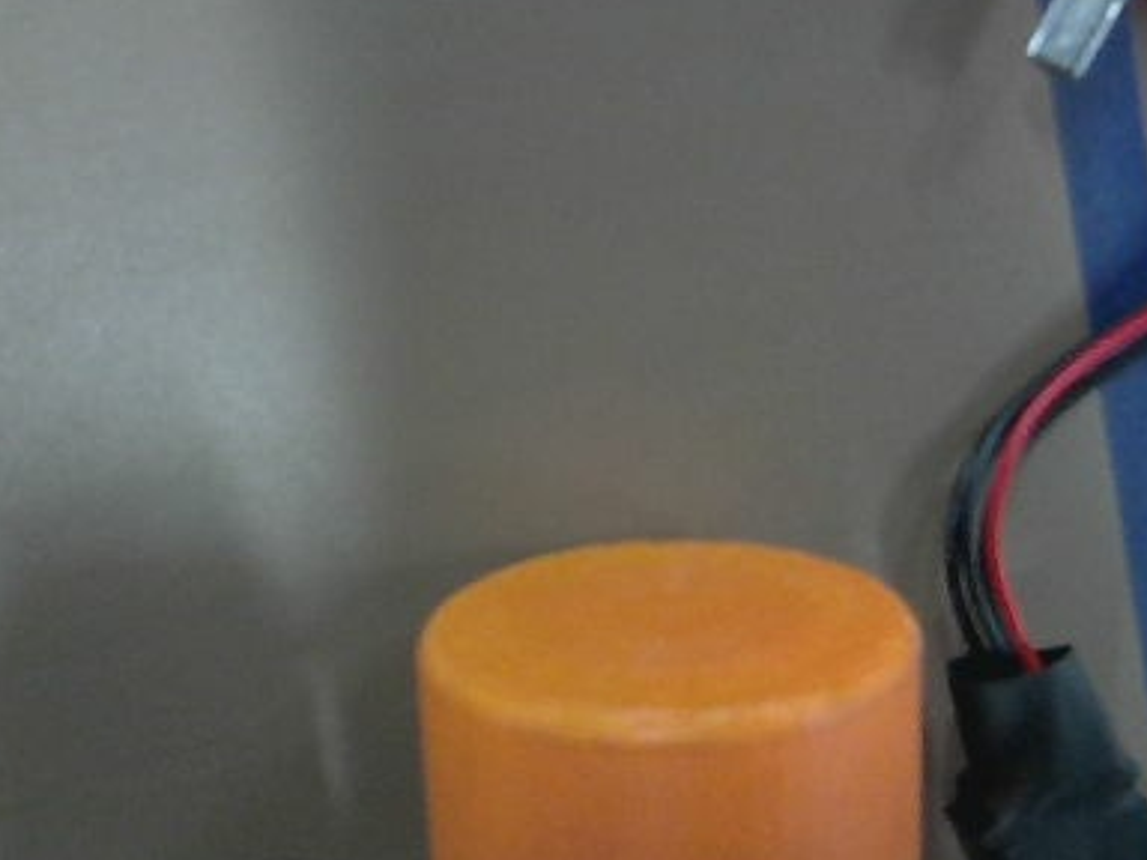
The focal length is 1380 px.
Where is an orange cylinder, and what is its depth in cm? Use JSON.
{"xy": [673, 733], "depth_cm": 11.2}
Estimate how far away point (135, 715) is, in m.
0.144
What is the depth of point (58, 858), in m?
0.146
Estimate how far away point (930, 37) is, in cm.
14.5
